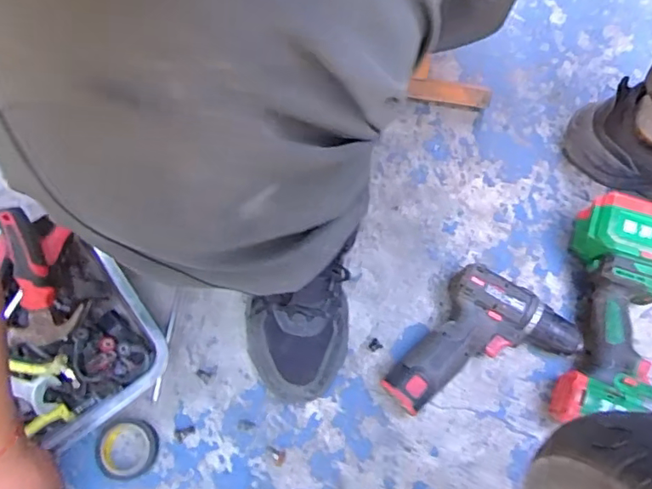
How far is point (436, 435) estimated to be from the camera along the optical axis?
1.980 ft

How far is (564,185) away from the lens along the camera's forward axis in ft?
2.308

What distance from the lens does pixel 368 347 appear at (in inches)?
24.96

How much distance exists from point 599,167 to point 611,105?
76 mm

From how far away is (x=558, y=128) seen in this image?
2.411 feet

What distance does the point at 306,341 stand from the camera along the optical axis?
584 millimetres

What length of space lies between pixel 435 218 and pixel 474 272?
108mm

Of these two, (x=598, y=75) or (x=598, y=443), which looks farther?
(x=598, y=75)

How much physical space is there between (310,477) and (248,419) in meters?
0.092

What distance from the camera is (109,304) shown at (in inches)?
25.09

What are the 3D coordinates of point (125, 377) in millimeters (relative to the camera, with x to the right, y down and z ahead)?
(-226, 150, 605)

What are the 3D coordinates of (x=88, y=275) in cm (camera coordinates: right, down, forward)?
(-28.7, 3.8, 65.0)

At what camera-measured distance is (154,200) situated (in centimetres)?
26.7

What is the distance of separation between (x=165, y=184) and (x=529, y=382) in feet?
1.662

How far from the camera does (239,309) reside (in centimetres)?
65.4

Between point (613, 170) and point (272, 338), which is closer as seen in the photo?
point (272, 338)

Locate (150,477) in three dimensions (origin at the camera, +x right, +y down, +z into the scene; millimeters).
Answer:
(-192, 254, 583)

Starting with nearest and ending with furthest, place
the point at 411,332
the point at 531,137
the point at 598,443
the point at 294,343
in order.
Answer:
1. the point at 598,443
2. the point at 294,343
3. the point at 411,332
4. the point at 531,137

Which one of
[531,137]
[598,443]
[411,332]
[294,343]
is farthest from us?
[531,137]

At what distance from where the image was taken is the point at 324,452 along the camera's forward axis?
0.595 m

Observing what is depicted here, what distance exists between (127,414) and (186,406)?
0.207 ft

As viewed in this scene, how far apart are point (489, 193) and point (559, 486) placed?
445 millimetres
